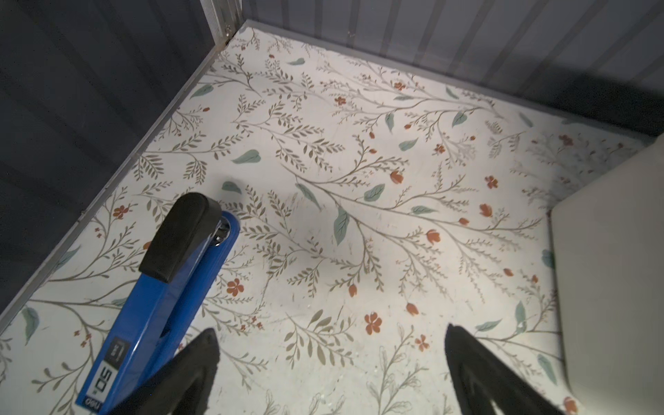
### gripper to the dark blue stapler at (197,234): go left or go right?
left

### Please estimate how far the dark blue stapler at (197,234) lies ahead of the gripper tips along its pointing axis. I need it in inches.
3.4 inches

